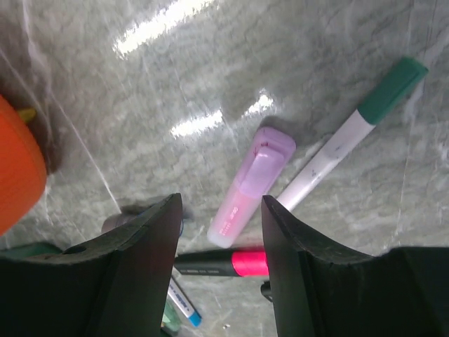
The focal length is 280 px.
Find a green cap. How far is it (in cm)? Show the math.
Pixel: (398, 83)
Edges: (381, 81), (400, 98)
Apparent size = √((400 − 381)² + (98 − 81)²) = 25 px
Actual size ≈ 1.1 cm
Depth = focal length × actual size / apparent size = 280 × 1.1 / 25 = 12.3 cm
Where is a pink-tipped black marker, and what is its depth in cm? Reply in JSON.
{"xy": [223, 262], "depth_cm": 24.4}
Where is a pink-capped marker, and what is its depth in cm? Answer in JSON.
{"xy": [271, 149], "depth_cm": 15.0}
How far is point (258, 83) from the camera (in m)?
0.15
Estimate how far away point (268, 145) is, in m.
0.15
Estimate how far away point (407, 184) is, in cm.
16.0
